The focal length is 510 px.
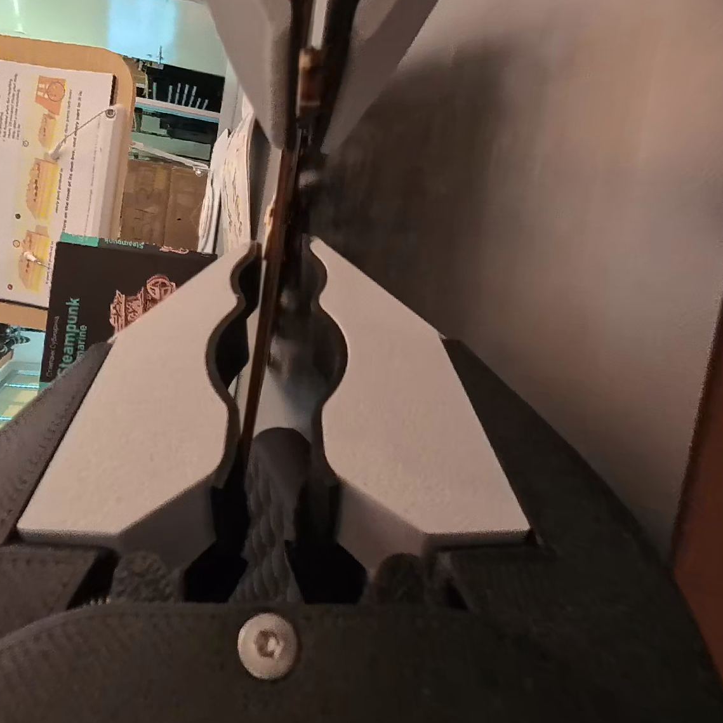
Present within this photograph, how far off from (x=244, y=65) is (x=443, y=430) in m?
0.068

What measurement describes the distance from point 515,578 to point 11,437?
71mm

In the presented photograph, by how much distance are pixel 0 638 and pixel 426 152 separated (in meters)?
0.155

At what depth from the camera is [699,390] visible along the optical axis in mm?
87

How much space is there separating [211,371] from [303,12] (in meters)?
0.060

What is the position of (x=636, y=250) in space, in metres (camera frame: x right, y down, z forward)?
(0.047, -0.021, 0.096)

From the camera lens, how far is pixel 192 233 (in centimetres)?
278.2

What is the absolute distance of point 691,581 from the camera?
0.092 meters

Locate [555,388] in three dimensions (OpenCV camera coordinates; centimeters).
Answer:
(3.8, 0.4, 11.2)

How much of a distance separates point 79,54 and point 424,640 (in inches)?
26.65

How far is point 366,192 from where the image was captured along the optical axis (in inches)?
7.91

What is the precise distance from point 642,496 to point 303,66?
0.090 metres

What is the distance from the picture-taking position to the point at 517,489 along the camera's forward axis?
7.6 cm

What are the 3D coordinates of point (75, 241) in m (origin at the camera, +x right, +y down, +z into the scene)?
(-0.296, -0.125, 0.478)

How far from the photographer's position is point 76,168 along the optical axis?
0.530 m

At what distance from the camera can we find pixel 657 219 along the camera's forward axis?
93mm

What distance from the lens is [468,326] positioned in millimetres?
138

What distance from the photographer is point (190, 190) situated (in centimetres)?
271.2
